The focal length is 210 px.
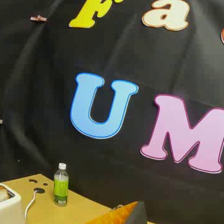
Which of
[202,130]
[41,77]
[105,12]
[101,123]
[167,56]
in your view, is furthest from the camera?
[41,77]

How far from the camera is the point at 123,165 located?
2.910 feet

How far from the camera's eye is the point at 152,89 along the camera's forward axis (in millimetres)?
860

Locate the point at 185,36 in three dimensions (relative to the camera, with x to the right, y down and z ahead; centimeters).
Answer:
(30.0, -39.6, 83.3)

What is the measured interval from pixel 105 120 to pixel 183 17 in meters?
0.662

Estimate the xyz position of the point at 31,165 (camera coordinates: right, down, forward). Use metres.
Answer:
(-0.530, 0.342, 1.167)

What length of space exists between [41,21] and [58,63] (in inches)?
18.06

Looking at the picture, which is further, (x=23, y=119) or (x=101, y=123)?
(x=23, y=119)

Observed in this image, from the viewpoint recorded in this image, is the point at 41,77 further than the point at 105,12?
Yes

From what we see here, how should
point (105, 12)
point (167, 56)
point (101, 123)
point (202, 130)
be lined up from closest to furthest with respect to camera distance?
point (202, 130) → point (167, 56) → point (101, 123) → point (105, 12)

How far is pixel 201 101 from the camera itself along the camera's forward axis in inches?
30.16

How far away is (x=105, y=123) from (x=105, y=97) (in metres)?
0.132

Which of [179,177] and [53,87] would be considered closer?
[179,177]

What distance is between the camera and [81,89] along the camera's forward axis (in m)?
1.019

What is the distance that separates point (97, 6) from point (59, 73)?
48.2 centimetres

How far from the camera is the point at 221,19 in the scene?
0.776 metres

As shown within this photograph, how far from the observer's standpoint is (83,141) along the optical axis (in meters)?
0.991

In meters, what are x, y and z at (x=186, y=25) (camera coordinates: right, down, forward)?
(0.306, -0.468, 0.837)

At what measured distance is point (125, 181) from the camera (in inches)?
34.67

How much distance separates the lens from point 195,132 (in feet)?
2.477

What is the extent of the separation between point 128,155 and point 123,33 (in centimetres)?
65.9

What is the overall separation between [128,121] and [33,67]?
0.755 m

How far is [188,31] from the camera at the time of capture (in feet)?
2.725
